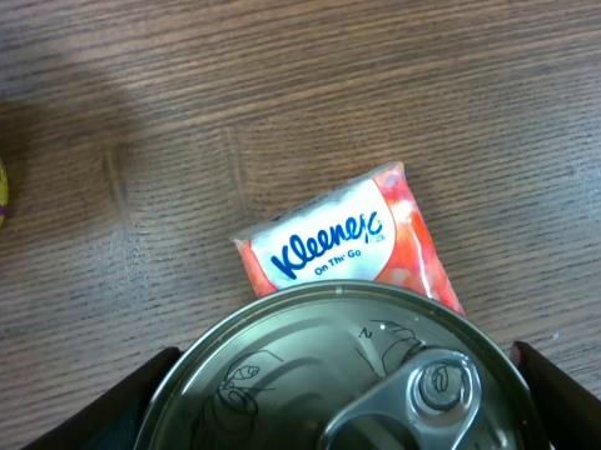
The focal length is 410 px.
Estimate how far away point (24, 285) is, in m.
0.12
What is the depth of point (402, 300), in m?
0.08
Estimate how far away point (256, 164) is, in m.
0.13
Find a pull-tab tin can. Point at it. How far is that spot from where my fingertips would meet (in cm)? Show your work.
Where the fingertips would meet: pixel (344, 369), depth ≈ 9.5 cm
Pull-tab tin can: pixel (324, 354), depth ≈ 7.6 cm
Ahead = object depth - fingertip depth = 7.6 - 9.5 = -1.9 cm
Right of the fingertips ≈ -0.3 cm
Down from the fingertips ≈ -1.0 cm
Straight-line distance = √(ahead² + right² + down²) = √((-1.9)² + (-0.3)² + (-1.0)²) = 2.2 cm
